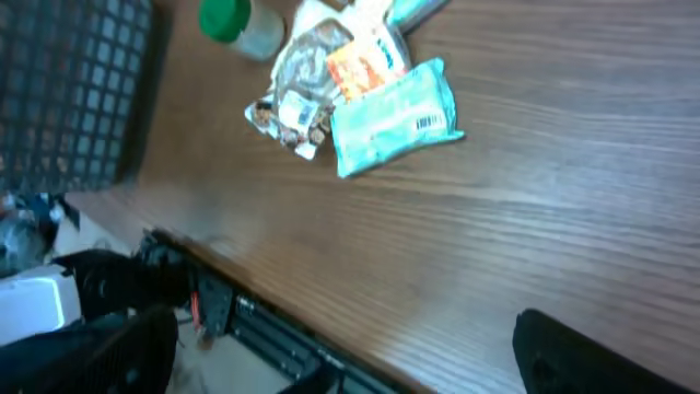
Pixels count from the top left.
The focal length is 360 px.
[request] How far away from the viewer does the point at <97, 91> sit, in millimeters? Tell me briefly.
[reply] Looking through the camera, the point at <97, 91> is about 539 mm away.
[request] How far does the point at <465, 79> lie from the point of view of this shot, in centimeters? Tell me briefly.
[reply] Seen from the camera, the point at <465, 79> lies at a depth of 32.5 cm.
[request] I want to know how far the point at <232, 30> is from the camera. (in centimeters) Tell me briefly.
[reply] The distance between the lens and the point at <232, 30> is 40.3 cm.
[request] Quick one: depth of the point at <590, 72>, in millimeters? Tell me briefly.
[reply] The camera sees the point at <590, 72> at a depth of 272 mm.
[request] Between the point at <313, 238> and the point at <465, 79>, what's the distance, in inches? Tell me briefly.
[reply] Going straight from the point at <313, 238> to the point at <465, 79> covers 9.1 in.
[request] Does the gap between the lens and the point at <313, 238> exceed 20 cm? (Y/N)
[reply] Y
